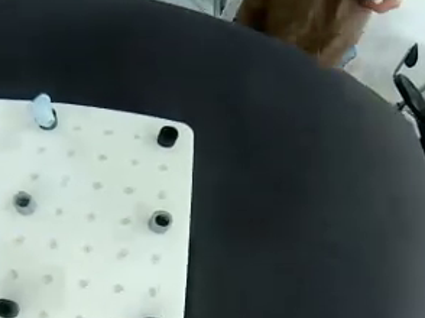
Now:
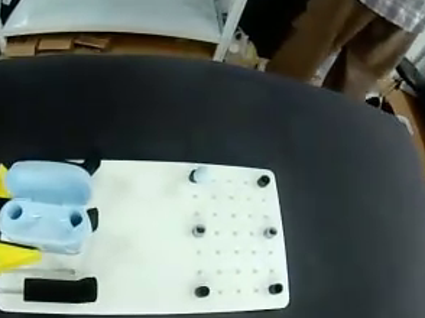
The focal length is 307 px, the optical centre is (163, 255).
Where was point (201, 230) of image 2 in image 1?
[35, 204]
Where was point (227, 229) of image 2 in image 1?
[82, 207]
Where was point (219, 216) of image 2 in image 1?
[72, 184]
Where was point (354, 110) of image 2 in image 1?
[344, 89]
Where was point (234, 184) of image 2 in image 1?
[116, 137]
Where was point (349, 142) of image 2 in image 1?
[331, 121]
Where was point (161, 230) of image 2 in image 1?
out of view
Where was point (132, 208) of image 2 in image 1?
out of view
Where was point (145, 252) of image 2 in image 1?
out of view
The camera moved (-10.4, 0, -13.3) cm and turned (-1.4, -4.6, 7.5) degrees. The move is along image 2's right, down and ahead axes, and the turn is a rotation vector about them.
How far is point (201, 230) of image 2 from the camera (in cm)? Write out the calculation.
Same point in image 1: (35, 204)
Lens distortion: too large to triangulate
Estimated depth: about 30.1 cm
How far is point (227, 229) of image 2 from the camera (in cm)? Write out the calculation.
Same point in image 1: (82, 207)
Lens distortion: small
Without the rotation = (82, 207) rotated by (1.4, 4.6, -7.5) degrees = (102, 210)
Shift in x = 102 - 227 = -125 px
Pixels from centre = 102 - 163 = -61 px
Depth = (focal length * move right - pixels from centre * move ahead) / shift = (307 * (-10.4) - (-61) * (-13.3)) / (-125) = (-3192.8 - 811.3) / (-125) = -4004.1 / (-125) = 32.0 cm
